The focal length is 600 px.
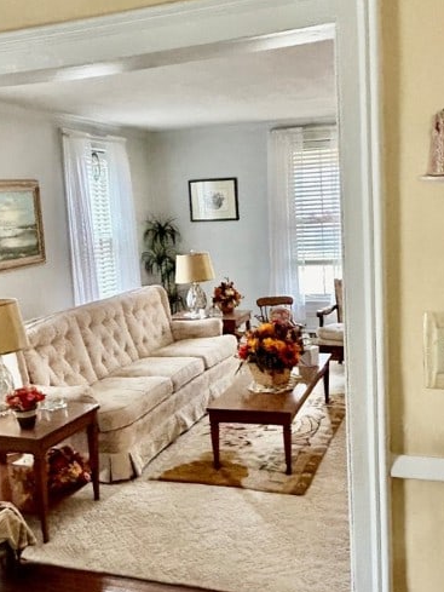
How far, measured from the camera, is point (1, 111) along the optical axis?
4.66m

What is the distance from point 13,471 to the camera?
343cm

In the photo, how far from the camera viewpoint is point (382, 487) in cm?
172

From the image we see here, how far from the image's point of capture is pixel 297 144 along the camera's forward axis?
6.69 metres

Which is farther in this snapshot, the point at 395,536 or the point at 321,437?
the point at 321,437

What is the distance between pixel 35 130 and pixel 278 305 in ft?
10.1

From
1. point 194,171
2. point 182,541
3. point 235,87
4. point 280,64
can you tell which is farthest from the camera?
point 194,171

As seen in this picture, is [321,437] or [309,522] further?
[321,437]

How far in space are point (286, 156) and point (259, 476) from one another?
4.02 metres

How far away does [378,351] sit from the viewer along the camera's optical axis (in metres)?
1.67

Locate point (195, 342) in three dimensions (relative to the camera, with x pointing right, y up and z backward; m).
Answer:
(-0.24, -0.43, -5.59)

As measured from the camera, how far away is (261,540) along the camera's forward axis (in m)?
3.07

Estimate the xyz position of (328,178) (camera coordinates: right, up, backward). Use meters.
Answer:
(1.19, 1.31, -6.68)

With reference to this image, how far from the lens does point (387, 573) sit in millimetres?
1757

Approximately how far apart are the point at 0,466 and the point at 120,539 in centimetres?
84

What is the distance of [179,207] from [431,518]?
232 inches

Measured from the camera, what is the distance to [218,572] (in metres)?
2.84

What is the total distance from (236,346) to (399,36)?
176 inches

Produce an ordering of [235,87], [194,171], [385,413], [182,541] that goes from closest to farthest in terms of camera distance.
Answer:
[385,413], [182,541], [235,87], [194,171]

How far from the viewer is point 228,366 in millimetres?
5576

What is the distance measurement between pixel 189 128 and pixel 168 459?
4195 millimetres

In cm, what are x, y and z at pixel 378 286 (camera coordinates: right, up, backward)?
(43, 3, -165)

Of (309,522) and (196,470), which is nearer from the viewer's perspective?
(309,522)
